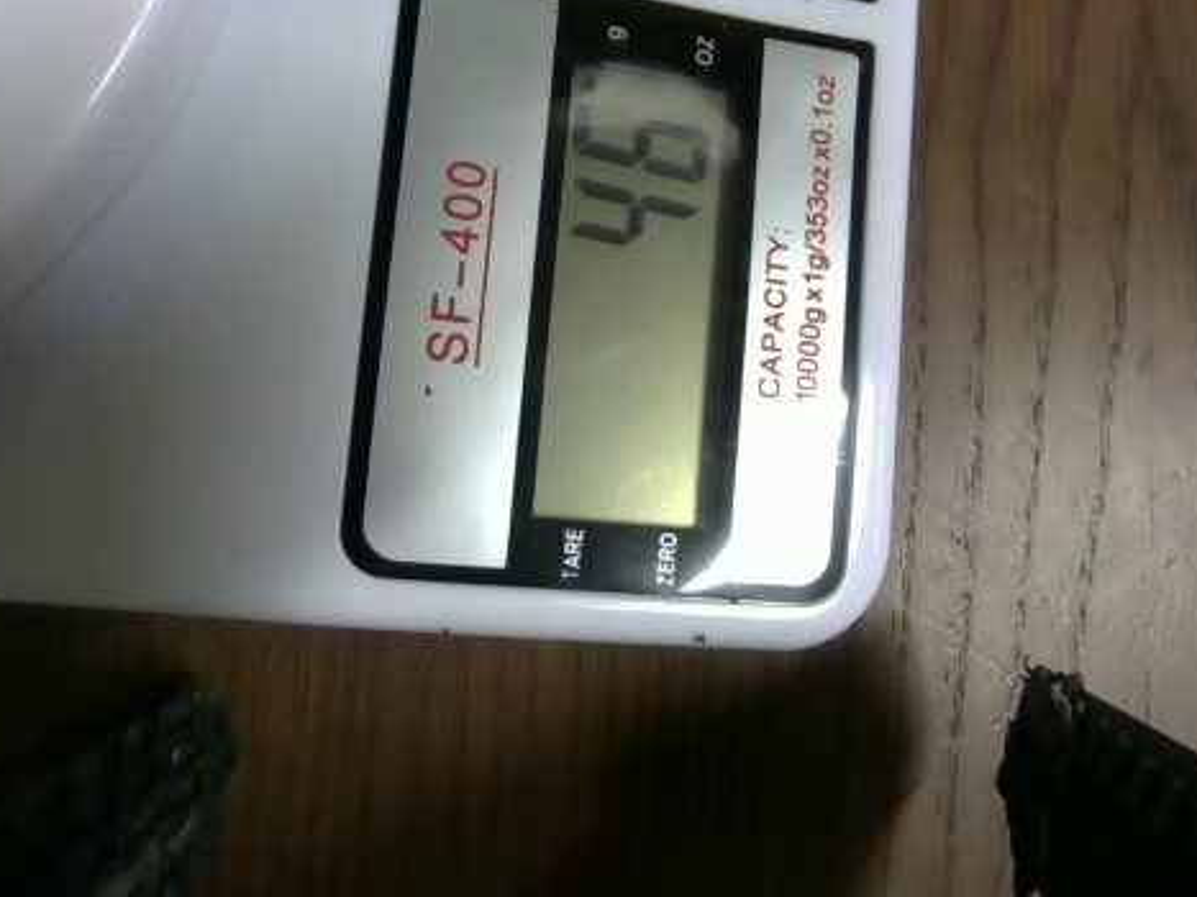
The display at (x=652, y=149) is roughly 1.8 centimetres across.
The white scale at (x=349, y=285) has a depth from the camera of 9.0 centimetres.
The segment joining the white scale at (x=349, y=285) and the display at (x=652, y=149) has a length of 3.8 centimetres.
